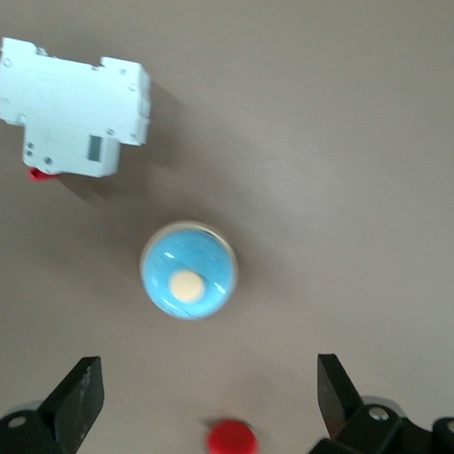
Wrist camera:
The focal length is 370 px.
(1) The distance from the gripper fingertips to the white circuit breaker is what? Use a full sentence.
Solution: The white circuit breaker sits 152mm from the gripper's fingertips.
